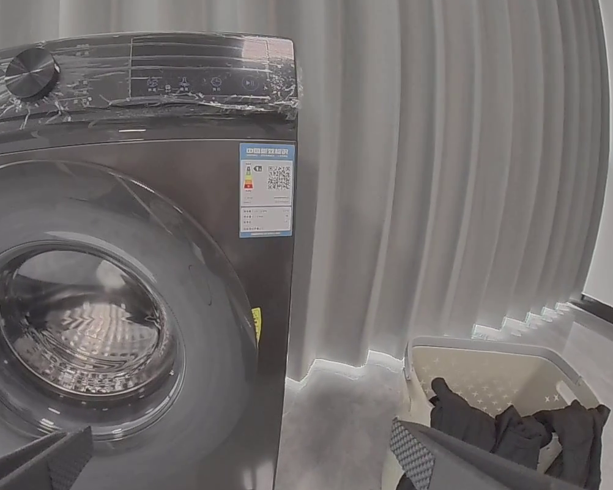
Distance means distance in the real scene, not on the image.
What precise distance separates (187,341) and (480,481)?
0.354 m

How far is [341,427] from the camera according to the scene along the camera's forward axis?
2.724 ft

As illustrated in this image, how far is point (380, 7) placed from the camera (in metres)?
0.819

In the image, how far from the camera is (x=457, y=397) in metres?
0.454

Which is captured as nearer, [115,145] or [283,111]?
[115,145]

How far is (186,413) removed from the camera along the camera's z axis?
1.202 feet

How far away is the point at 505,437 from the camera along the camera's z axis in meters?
0.398

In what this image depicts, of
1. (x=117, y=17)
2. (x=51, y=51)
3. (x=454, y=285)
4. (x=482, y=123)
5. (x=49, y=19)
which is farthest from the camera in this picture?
(x=454, y=285)

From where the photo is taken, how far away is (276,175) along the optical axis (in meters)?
0.370

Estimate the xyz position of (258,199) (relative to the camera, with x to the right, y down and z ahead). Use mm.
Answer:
(-55, -53, 368)

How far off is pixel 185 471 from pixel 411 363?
44.7 cm

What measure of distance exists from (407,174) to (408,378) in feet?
2.198

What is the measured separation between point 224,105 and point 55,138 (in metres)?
0.185

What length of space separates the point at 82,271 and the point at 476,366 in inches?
31.22

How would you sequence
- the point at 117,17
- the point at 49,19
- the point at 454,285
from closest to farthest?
1. the point at 49,19
2. the point at 117,17
3. the point at 454,285

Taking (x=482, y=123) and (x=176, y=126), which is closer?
(x=176, y=126)

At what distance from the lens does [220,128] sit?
1.085 ft

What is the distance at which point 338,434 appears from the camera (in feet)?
2.626

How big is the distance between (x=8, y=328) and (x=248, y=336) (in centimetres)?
36.0

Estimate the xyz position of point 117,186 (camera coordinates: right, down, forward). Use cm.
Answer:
(-18.1, -6.1, 27.2)

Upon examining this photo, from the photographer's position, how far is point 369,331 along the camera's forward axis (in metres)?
1.063

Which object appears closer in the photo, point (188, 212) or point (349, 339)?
point (188, 212)

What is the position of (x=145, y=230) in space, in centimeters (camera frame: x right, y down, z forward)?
(-16.3, -1.6, 29.8)
